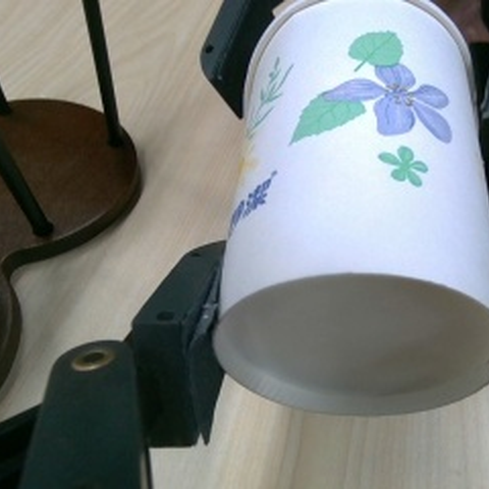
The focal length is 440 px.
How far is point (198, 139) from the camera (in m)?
0.265
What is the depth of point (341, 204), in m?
0.064
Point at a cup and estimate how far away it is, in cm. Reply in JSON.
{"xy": [363, 331], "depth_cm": 6.8}
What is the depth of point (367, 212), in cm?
6.2
